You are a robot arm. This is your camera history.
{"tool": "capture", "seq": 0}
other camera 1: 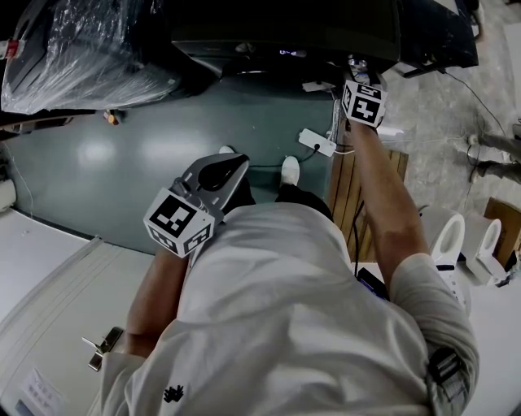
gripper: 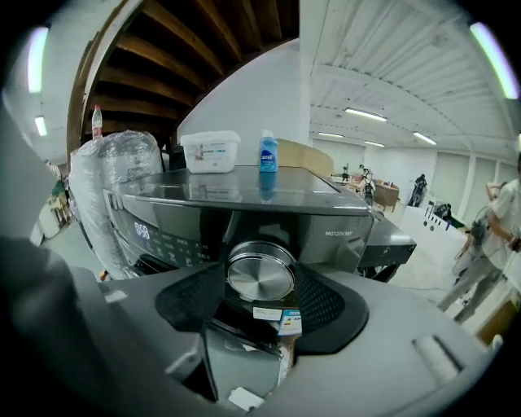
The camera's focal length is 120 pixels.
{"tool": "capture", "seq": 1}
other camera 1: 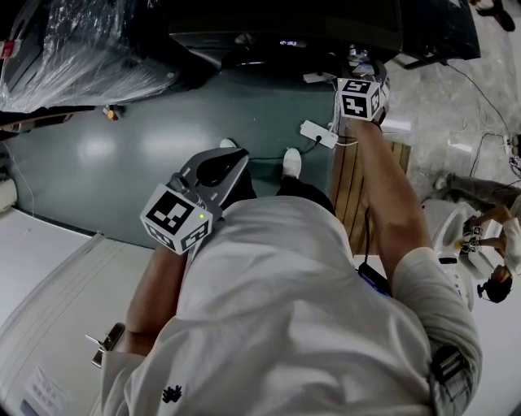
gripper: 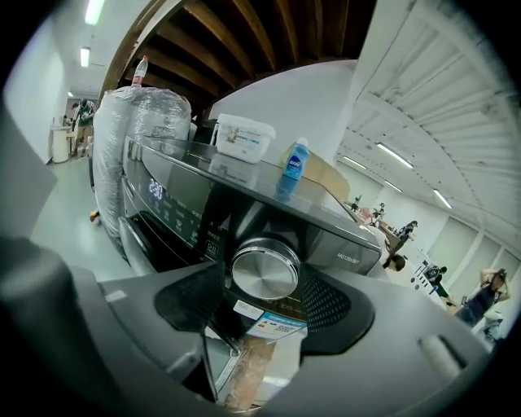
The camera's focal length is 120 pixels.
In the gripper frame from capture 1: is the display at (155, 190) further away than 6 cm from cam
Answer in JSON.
{"value": true}
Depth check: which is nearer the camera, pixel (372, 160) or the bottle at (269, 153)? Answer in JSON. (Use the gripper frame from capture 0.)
{"value": "bottle at (269, 153)"}
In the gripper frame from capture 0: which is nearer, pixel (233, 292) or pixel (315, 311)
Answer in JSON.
{"value": "pixel (315, 311)"}
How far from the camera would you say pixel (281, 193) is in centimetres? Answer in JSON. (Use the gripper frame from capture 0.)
{"value_cm": 11.7}
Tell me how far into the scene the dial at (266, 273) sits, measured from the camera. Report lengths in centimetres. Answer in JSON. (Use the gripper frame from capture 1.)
{"value_cm": 9.7}
